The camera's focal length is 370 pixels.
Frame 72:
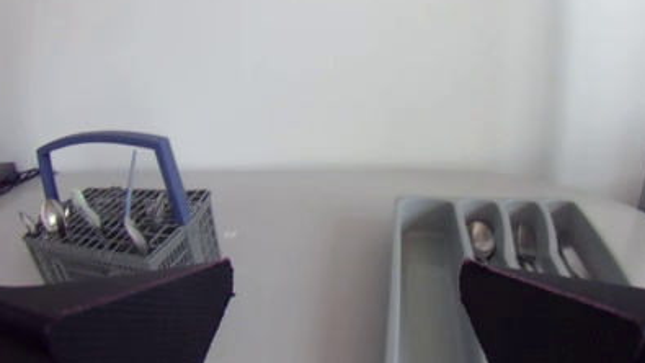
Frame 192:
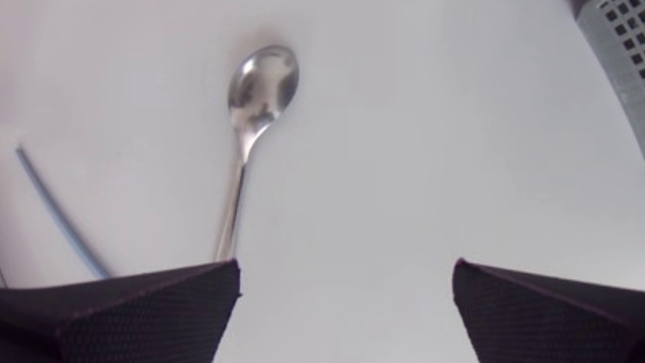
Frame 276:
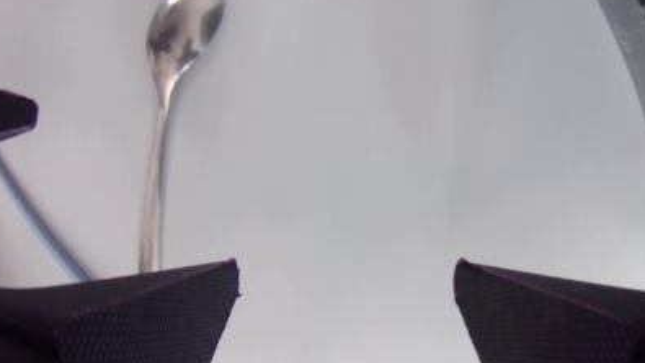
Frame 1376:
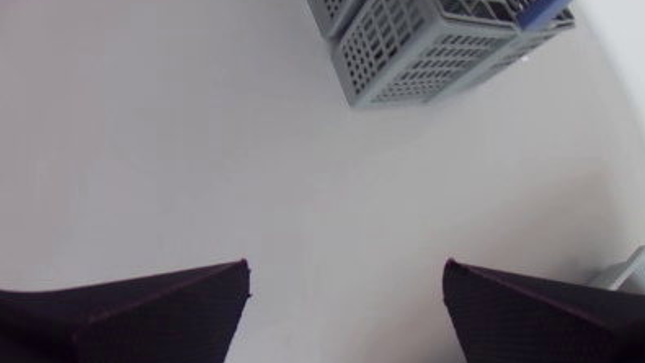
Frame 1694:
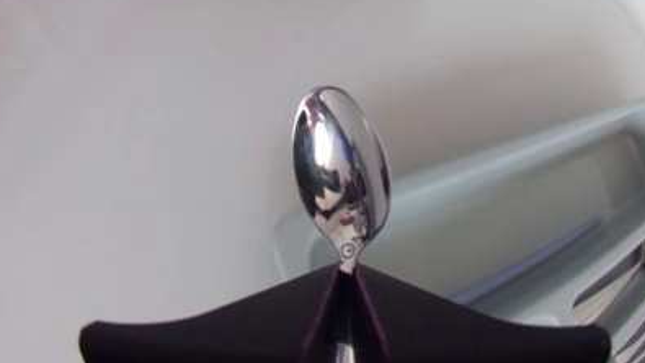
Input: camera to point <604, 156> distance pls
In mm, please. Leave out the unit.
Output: 256
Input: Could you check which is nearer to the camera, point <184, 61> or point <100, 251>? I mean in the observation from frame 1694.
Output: point <100, 251>
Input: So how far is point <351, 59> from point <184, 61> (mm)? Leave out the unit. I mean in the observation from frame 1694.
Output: 113
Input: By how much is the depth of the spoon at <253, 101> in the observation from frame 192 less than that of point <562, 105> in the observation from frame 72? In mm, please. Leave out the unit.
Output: 529
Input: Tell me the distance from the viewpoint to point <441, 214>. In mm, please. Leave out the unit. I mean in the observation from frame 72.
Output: 505
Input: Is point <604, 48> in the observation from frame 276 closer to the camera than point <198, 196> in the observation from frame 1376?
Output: Yes.
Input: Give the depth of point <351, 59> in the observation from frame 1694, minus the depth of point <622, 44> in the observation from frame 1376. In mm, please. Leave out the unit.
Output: -191
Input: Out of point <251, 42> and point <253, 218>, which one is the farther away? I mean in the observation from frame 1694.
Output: point <251, 42>
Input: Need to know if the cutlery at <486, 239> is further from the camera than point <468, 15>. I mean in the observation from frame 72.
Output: No.
